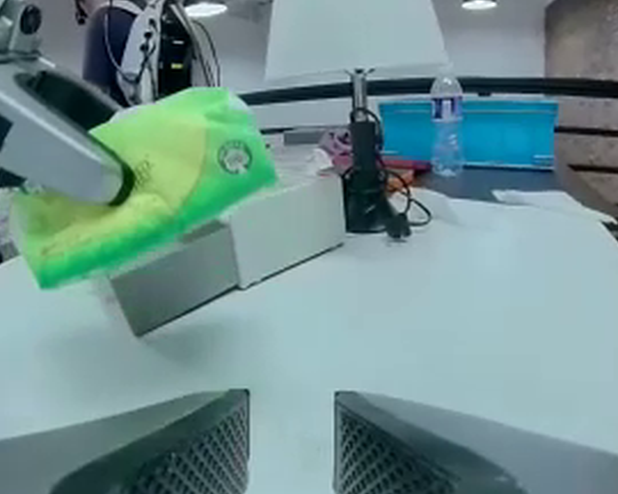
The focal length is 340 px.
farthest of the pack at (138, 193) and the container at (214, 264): container
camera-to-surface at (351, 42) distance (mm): 303
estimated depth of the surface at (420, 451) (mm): 72
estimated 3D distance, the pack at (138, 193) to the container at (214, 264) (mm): 165
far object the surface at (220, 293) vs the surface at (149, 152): surface at (220, 293)
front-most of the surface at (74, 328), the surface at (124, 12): surface at (74, 328)
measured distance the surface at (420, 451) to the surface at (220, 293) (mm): 275
